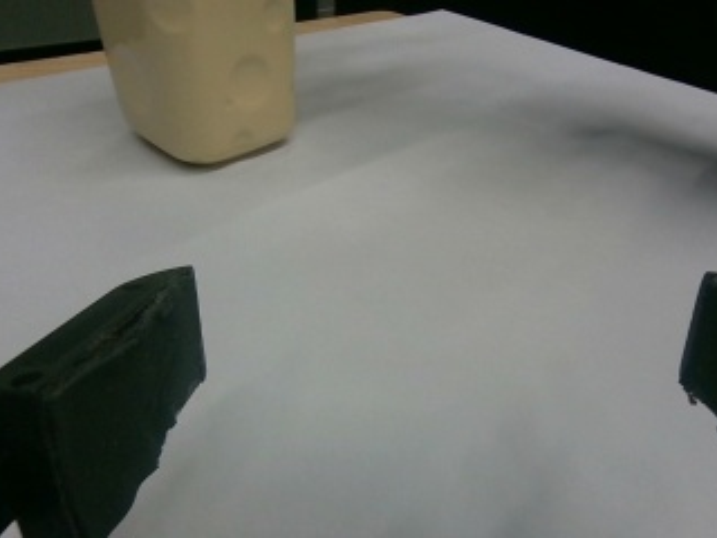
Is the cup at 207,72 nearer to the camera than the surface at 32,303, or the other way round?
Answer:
The surface at 32,303
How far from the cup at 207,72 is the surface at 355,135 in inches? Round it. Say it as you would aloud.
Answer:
Four inches
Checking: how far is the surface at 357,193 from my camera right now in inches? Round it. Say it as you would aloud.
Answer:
Eleven inches
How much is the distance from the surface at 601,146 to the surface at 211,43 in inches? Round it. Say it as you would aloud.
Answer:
Eleven inches
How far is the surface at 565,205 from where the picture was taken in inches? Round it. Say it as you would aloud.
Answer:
Eleven inches
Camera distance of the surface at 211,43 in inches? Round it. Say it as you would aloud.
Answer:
Ten inches
